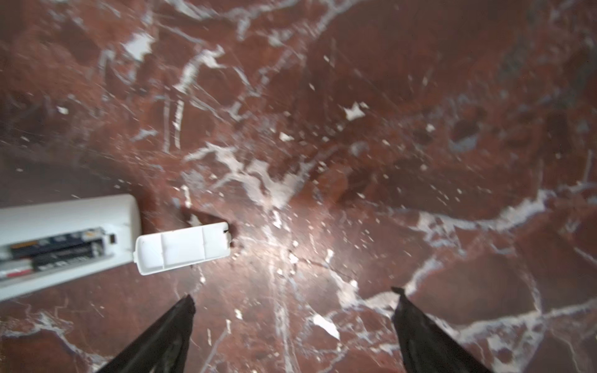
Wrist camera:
<question>Along the horizontal axis, does the gripper sit right of the batteries near x=58, y=249? Return a boolean.</question>
<answer>True</answer>
<question>In the photo, is the batteries near x=58, y=249 further right or further left than the white battery cover near x=182, y=247?</question>
<answer>left</answer>
<question>Hey, if I nudge the gripper 0.09 m forward, are the fingertips going to end up past the white battery cover near x=182, y=247? Return a boolean.</question>
<answer>True</answer>
<question>Would 0.01 m of travel straight ahead put the fingertips further forward than the batteries near x=58, y=249? Return a boolean.</question>
<answer>False</answer>
